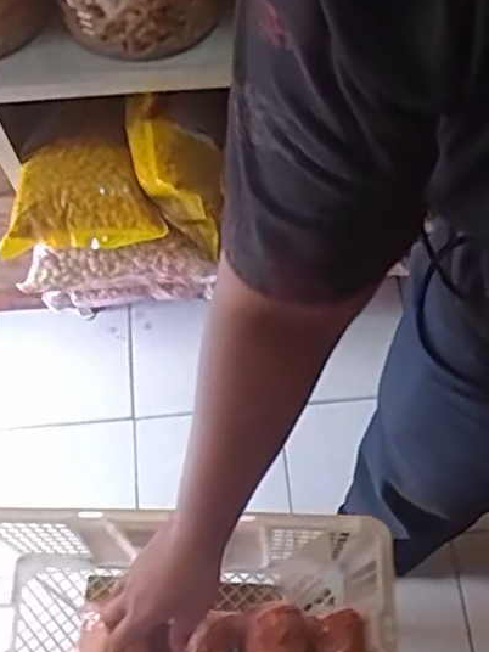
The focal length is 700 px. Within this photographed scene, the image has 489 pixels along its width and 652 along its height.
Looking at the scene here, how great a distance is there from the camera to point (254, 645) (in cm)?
70.1

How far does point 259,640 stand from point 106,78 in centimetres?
74.2

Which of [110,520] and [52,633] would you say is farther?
[52,633]

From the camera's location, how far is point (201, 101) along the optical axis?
1041 mm

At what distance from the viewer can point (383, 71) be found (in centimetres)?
24.6

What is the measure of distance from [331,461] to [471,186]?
0.977m

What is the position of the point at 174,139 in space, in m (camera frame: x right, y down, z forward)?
(-0.101, -0.262, 1.055)

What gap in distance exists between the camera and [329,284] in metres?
0.393

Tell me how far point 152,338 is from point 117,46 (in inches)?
24.95

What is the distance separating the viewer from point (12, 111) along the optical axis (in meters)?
1.023

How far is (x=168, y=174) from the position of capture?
103.5 cm

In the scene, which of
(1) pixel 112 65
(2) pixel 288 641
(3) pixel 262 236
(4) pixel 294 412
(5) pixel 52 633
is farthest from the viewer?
(1) pixel 112 65

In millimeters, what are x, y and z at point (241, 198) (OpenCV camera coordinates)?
(-1, -66, 388)

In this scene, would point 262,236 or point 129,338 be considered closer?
point 262,236

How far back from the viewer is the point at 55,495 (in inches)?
52.52

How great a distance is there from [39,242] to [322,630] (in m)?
0.744

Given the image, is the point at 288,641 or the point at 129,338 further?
the point at 129,338

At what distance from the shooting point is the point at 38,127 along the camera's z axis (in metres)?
1.075

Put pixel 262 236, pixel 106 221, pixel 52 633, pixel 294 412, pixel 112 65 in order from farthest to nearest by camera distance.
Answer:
pixel 106 221
pixel 112 65
pixel 52 633
pixel 294 412
pixel 262 236

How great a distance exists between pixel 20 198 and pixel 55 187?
5.5cm

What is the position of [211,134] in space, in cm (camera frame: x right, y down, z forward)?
(-4.9, -27.5, 107.7)

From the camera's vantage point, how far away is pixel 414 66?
0.240 meters

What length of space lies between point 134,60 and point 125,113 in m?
0.110
